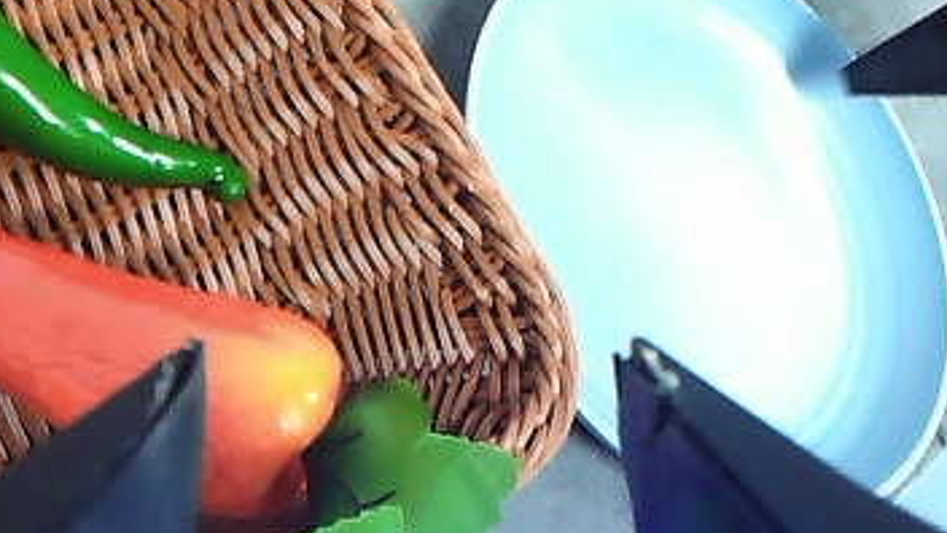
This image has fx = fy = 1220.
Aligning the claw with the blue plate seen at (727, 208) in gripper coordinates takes 4.2 inches to the right and 3.9 inches down.
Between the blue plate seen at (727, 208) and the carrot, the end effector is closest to the carrot.
